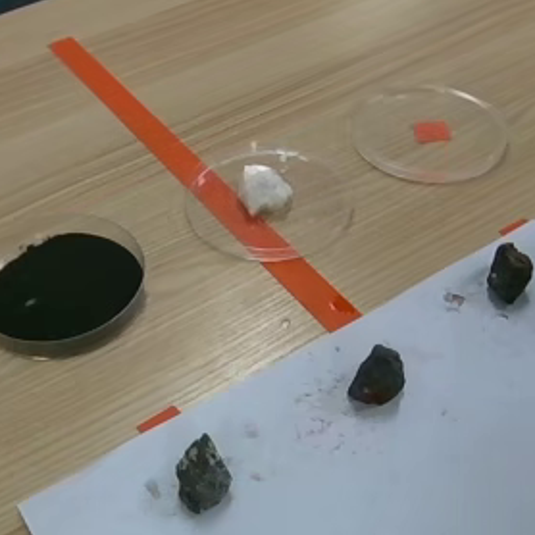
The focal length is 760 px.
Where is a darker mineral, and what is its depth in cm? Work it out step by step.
Pixel: (380, 378)
Edge pixels: (368, 403), (394, 351)
Size in pixels = sqrt((394 - 368)^2 + (403 - 351)^2) = 58 px
Actual size: about 2.5 cm
Depth = focal length * actual size / size in pixels = 760 * 2.5 / 58 = 32.8 cm
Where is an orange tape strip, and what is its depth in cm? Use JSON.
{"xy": [299, 278], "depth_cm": 38.4}
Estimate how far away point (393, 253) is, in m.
0.393
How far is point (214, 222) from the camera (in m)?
0.413
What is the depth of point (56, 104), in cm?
49.3
